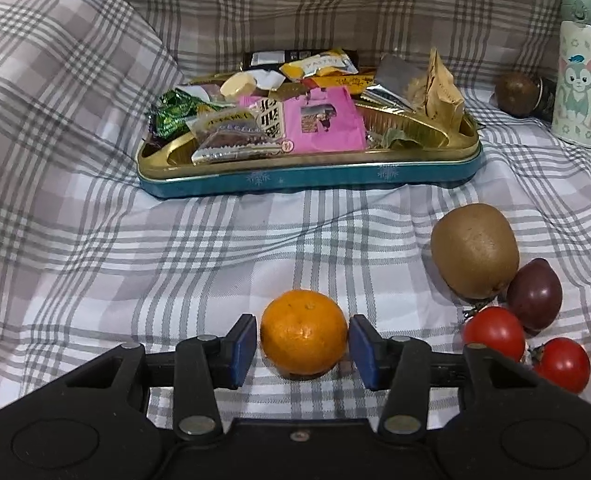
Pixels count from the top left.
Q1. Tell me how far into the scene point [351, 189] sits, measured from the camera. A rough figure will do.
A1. 27 cm

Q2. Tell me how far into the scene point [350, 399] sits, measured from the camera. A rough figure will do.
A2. 16 cm

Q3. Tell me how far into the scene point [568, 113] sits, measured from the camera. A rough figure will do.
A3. 29 cm

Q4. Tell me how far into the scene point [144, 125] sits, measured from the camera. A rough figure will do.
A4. 34 cm

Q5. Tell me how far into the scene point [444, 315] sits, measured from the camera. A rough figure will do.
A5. 19 cm

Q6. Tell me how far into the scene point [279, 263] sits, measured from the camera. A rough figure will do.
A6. 21 cm

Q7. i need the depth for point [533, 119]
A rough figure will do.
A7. 35 cm

